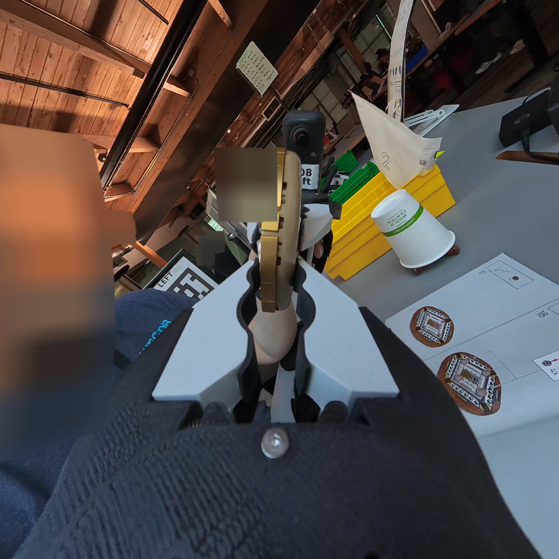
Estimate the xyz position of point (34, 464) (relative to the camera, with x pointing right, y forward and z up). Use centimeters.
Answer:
(-24.0, 23.0, -18.2)

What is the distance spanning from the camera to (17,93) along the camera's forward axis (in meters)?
2.39

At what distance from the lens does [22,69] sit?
89.62 inches

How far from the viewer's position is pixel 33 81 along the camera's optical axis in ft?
7.97

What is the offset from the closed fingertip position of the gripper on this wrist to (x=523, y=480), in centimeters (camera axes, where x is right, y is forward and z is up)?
(18.0, 1.8, -16.0)

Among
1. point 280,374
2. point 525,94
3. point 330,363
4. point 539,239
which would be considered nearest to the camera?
point 330,363

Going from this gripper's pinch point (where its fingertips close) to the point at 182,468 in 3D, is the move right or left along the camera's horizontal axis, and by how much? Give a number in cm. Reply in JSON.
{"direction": "left", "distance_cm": 1.8}

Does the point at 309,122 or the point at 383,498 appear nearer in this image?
the point at 383,498

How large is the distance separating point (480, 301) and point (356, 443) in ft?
1.09

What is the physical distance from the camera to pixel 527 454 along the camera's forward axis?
178mm

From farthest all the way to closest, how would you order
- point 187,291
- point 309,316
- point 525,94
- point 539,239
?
point 525,94
point 187,291
point 539,239
point 309,316

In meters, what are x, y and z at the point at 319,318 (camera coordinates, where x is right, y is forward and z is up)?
(0.015, 0.088, -0.015)

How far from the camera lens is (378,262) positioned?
52.0 cm

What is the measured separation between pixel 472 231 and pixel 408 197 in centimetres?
12.6

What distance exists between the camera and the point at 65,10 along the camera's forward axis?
7.278 ft

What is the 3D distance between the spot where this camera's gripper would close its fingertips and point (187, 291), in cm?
93.0

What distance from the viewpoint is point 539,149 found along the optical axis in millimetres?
391

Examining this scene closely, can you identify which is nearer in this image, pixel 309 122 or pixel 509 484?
pixel 509 484

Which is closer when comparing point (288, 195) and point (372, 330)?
point (372, 330)

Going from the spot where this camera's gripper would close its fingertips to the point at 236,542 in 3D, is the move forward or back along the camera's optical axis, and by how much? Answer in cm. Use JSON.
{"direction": "back", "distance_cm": 11.5}

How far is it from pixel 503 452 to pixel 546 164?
17.87 inches

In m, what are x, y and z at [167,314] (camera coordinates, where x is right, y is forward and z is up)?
(-0.204, 0.428, -0.063)

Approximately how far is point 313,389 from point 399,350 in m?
0.03

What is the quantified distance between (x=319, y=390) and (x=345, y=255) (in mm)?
491

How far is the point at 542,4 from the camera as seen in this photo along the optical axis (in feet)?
9.74

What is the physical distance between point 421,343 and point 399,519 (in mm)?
317

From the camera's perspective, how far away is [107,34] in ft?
8.78
